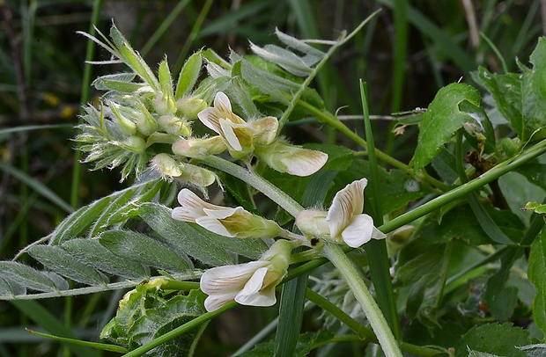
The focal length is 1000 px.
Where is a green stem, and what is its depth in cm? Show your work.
Location: (365, 144)
Opposite edges: (298, 102), (447, 190)
Span in pixels = √((447 − 298)² + (190 − 102)²) = 173 px
Real span ≈ 3.7 cm
Distance = focal length × real span ÷ span in pixels = 1000 × 3.7 ÷ 173 = 21.4 cm
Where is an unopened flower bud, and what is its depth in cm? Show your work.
Location: (291, 158)
Opposite edges: (254, 151), (325, 163)
Span in pixels = √((325 − 254)² + (163 − 151)²) = 72 px
Real span ≈ 1.2 cm
Distance = focal length × real span ÷ span in pixels = 1000 × 1.2 ÷ 72 = 16.7 cm
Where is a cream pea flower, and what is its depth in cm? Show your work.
Location: (223, 218)
Opposite edges: (175, 207), (279, 233)
Span in pixels = √((279 − 175)² + (233 − 207)²) = 107 px
Real span ≈ 1.7 cm
Distance = focal length × real span ÷ span in pixels = 1000 × 1.7 ÷ 107 = 15.9 cm
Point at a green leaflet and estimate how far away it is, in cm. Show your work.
Location: (198, 238)
Opposite edges: (139, 214), (257, 258)
Span in pixels = √((257 − 139)² + (258 − 214)²) = 126 px
Real span ≈ 2.2 cm
Distance = focal length × real span ÷ span in pixels = 1000 × 2.2 ÷ 126 = 17.5 cm
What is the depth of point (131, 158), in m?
0.17
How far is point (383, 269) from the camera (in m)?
0.18
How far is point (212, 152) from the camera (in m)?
0.17
